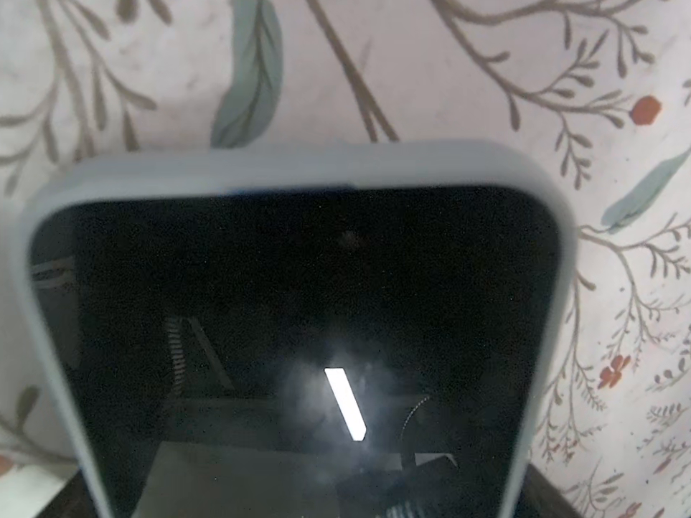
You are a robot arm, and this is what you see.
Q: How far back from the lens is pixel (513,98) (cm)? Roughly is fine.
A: About 9 cm
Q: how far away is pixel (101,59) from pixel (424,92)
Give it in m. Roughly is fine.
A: About 0.05 m
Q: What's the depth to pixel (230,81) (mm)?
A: About 68 mm
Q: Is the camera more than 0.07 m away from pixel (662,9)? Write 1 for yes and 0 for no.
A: 1
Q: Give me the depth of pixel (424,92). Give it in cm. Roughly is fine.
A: About 8 cm
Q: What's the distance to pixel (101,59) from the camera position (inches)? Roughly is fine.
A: About 2 in
